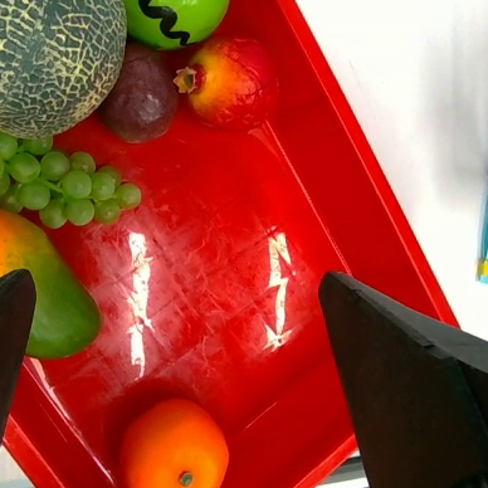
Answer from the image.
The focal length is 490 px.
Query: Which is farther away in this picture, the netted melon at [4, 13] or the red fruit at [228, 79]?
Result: I'd go with the red fruit.
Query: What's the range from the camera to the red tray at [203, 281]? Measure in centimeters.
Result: It's roughly 37.4 cm from the lens.
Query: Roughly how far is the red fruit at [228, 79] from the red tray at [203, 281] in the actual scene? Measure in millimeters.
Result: 150 mm
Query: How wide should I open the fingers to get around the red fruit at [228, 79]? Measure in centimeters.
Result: That'd be about 6.0 cm.
